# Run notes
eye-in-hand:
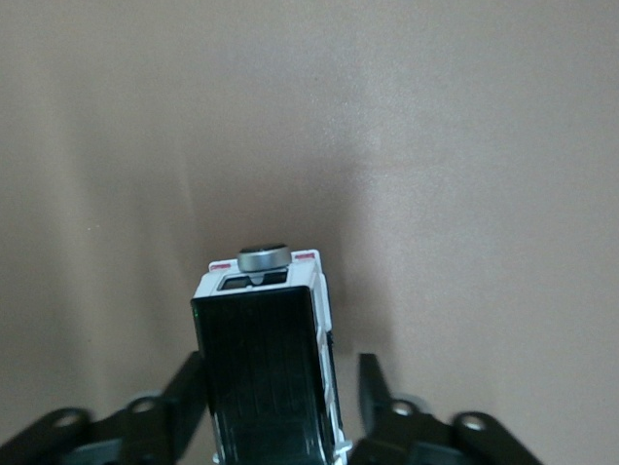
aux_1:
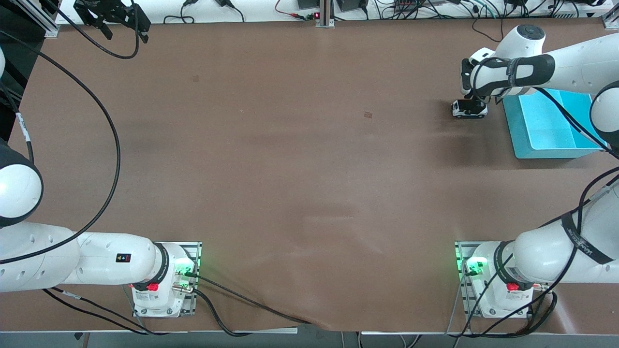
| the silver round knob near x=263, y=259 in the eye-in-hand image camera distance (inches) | 5.7 |
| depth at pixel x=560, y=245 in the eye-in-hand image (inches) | 7.2 |
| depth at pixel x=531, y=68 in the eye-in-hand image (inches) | 6.9 |
